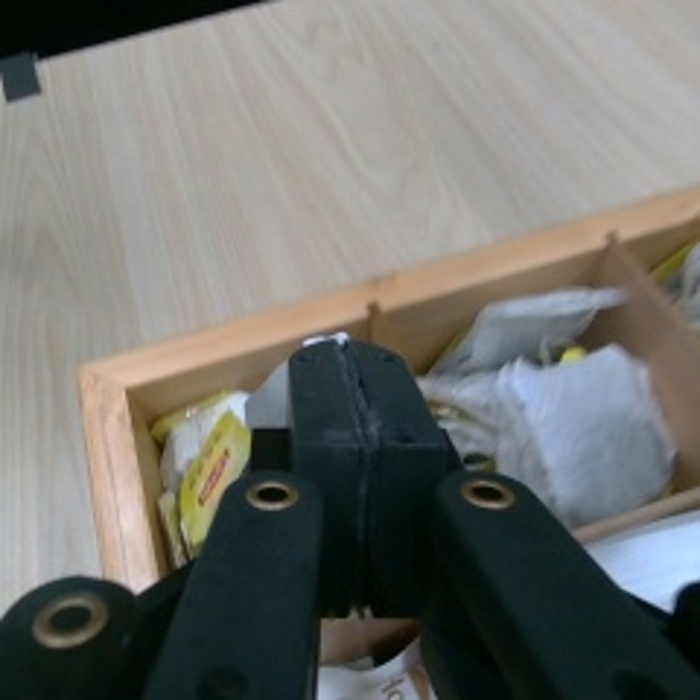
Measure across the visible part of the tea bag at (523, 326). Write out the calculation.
Real span: about 4.9 cm
Edge pixels: (444, 353), (621, 293)
Span in the image = sqrt((621 - 444)^2 + (353 - 293)^2) = 187 px
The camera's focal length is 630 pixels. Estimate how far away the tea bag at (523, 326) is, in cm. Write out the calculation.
Distance from the camera = focal length * real span / span in the image = 630 * 4.9 / 187 = 16.5 cm
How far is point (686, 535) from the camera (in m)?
0.14
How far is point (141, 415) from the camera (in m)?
0.17
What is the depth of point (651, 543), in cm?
13.6
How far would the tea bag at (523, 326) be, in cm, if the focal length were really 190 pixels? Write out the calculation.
Distance from the camera = focal length * real span / span in the image = 190 * 4.9 / 187 = 5.0 cm
